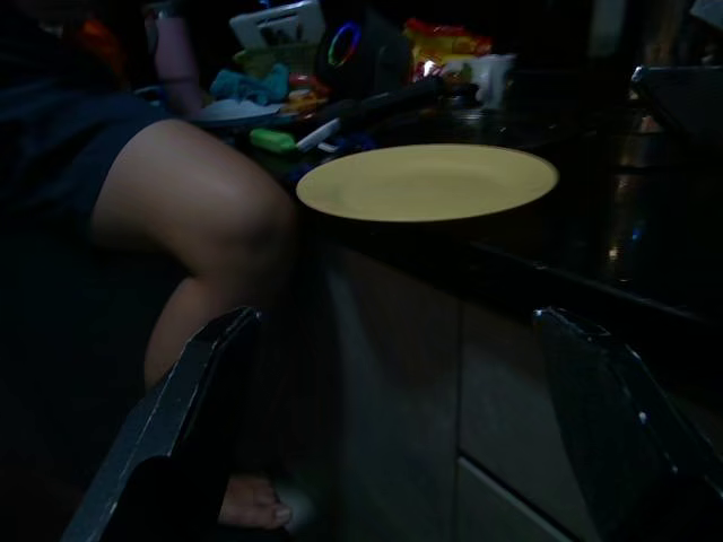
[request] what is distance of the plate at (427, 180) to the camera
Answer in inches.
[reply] Its depth is about 17.3 inches.
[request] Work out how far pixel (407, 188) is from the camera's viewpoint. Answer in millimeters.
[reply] That's 424 millimeters.
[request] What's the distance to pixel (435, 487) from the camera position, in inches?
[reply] I'd estimate 19.2 inches.
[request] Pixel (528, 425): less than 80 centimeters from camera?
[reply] Yes.
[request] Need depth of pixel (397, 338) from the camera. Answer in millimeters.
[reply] Pixel (397, 338) sits about 450 millimeters away.
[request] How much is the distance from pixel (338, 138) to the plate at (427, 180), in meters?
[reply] Roughly 0.202 meters in a straight line.
